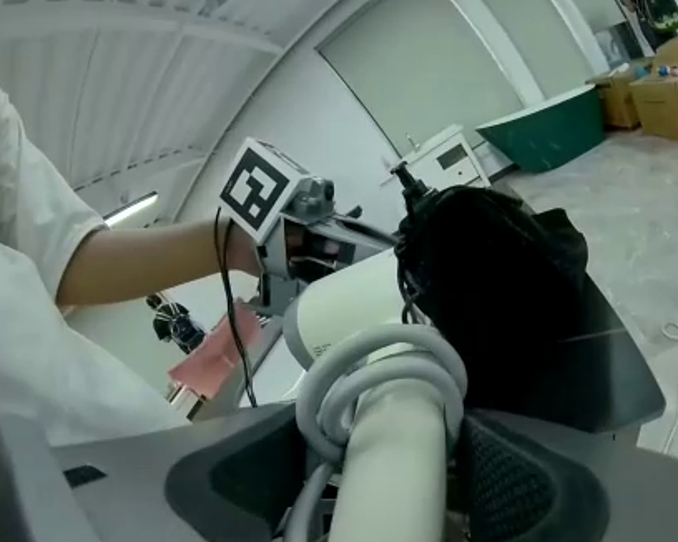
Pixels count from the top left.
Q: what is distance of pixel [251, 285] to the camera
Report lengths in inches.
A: 186.0in.
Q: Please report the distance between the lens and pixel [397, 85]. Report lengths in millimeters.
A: 2549mm.
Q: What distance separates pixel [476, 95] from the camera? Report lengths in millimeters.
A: 2281mm.
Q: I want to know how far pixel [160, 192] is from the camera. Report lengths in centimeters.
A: 385.3cm.
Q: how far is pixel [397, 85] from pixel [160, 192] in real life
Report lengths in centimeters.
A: 396.6cm.
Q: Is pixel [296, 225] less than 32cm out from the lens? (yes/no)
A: Yes.
